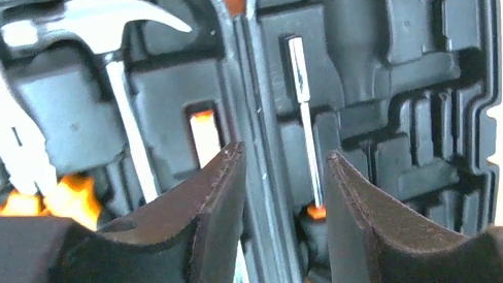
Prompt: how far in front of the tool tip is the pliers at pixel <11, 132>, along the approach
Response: approximately 1.6cm

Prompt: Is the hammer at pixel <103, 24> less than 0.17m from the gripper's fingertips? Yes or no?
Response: yes

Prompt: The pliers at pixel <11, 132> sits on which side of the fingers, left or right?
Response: left

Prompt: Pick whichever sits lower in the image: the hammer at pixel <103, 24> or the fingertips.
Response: the fingertips

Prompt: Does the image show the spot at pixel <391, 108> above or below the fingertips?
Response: above

